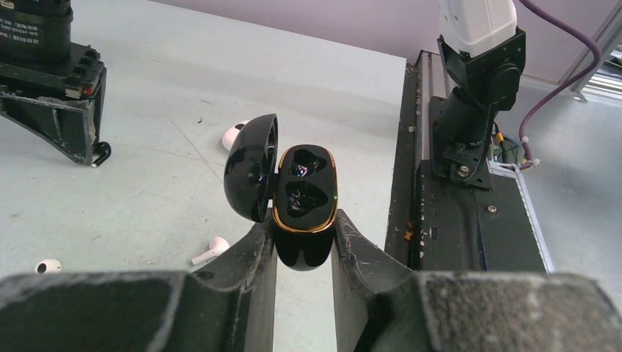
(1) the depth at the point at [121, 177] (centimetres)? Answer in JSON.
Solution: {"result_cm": 31.9}
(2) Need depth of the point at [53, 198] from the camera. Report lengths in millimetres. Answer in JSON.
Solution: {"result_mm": 290}
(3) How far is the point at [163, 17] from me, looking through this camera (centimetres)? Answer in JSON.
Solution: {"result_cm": 63.8}
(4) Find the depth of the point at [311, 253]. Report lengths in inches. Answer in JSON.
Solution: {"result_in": 4.4}
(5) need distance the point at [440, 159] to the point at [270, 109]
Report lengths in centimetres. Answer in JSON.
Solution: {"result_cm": 23.5}
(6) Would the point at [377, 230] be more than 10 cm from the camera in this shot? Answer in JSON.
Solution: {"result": true}
